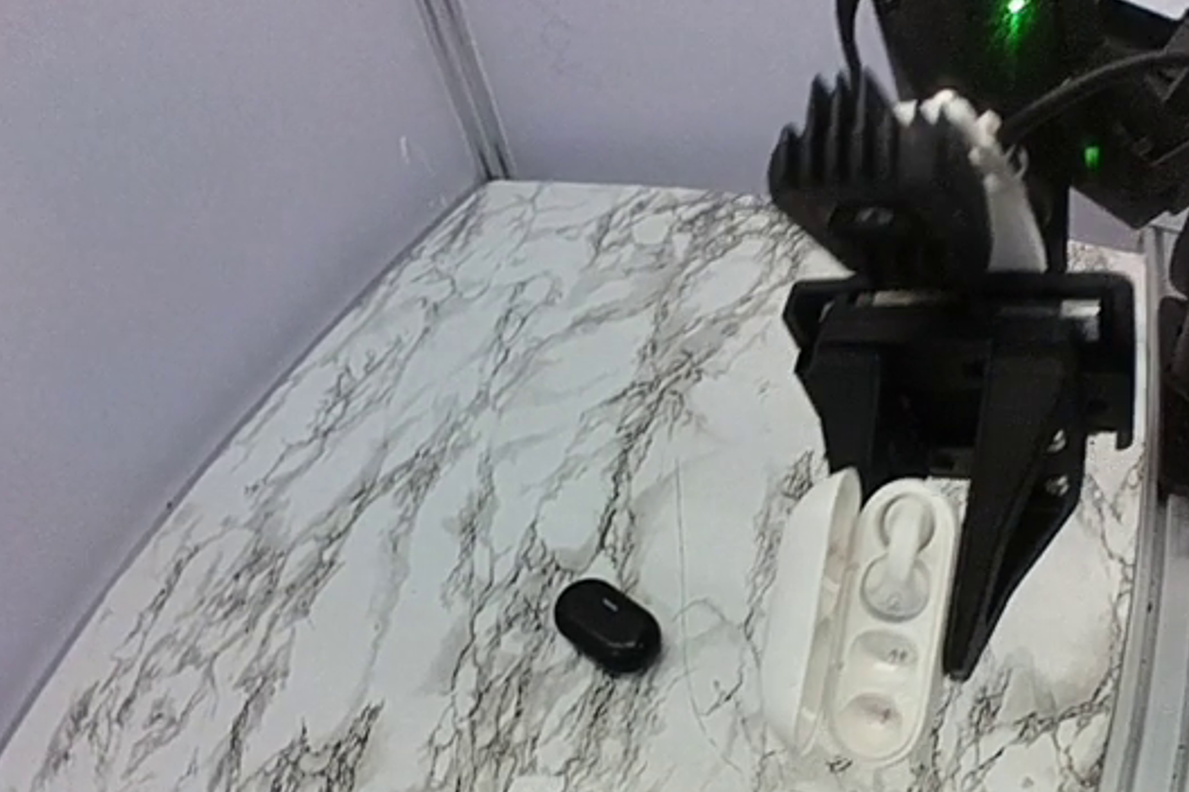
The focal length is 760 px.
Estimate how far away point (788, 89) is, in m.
0.653
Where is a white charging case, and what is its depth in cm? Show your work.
Location: (865, 574)
Edges: (839, 757), (877, 492)
Span in pixels = √((877 - 839)² + (757 - 492)²) = 268 px
Actual span ≈ 6.3 cm
Depth = focal length × actual span / span in pixels = 760 × 6.3 / 268 = 17.9 cm
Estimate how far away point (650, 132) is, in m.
0.760
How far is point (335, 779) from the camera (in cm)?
39.2
